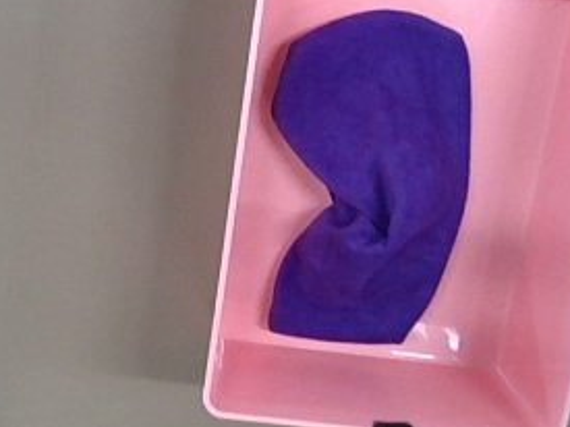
Query: How far away does the pink bin at (x=527, y=247) sit from the point where this was shot? No need to be exact.
Result: About 25 inches from the camera.
Query: Give the depth of the surface at (x=48, y=117) relative to the camera. No need to be exact.
Result: The depth is 22 inches.
Query: Is the surface at (x=92, y=25) nearer to the camera than the surface at (x=324, y=353), or the other way round?
Result: The surface at (x=92, y=25) is closest.
Query: Distance of the surface at (x=542, y=210) from the lens? No need to be exact.
Result: Around 24 inches.
Query: What is the distance between the camera and the surface at (x=448, y=220)? No need to be exact.
Result: About 23 inches.
Query: Depth of the surface at (x=554, y=141) from the viewer? No need to be exact.
Result: It's 24 inches away.
Query: What's the range from the camera to the surface at (x=34, y=139)? No need to be exact.
Result: 23 inches from the camera.
